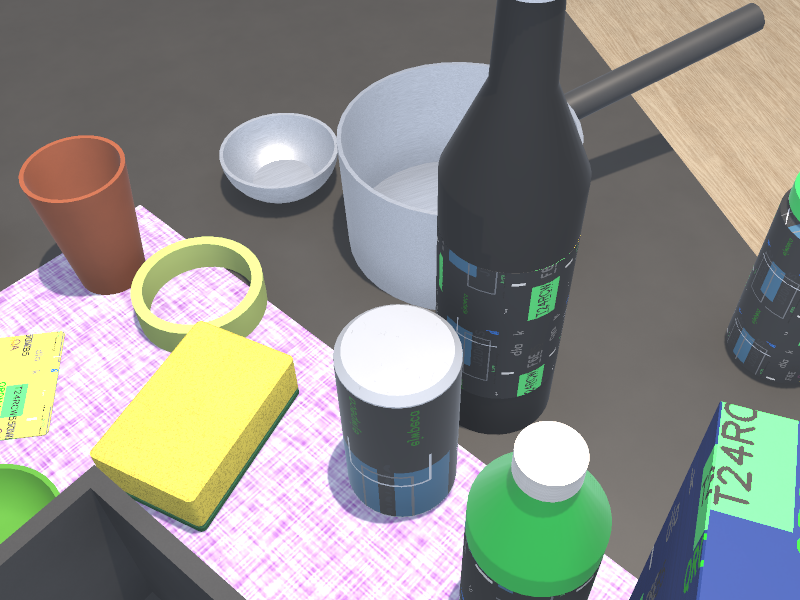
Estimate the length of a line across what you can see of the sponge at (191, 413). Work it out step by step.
Actual span ≈ 8.0 cm
Opposite edges: (146, 383), (255, 457)
Span in the image = √((255 - 146)² + (457 - 383)²) = 132 px
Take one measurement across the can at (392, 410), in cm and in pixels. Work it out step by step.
Actual span ≈ 6.2 cm
Opposite edges: (340, 410), (459, 410)
Span in the image = 459 - 340 = 119 px
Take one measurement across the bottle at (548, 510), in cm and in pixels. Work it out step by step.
Actual span ≈ 6.2 cm
Opposite edges: (466, 510), (610, 510)
Span in the image = 610 - 466 = 144 px
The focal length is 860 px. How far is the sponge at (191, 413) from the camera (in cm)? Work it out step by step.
Distance from the camera = focal length · actual span / span in the image = 860 · 8.0 / 132 = 52.1 cm
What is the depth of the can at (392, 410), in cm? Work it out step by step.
Distance from the camera = focal length · actual span / span in the image = 860 · 6.2 / 119 = 44.8 cm
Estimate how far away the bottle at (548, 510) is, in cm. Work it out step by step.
Distance from the camera = focal length · actual span / span in the image = 860 · 6.2 / 144 = 37.0 cm
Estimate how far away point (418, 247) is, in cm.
56.5
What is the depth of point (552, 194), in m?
0.398
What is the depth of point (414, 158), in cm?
70.3
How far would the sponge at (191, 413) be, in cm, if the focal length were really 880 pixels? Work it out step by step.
Distance from the camera = focal length · actual span / span in the image = 880 · 8.0 / 132 = 53.3 cm
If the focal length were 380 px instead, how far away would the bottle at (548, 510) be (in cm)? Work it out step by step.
Distance from the camera = focal length · actual span / span in the image = 380 · 6.2 / 144 = 16.4 cm
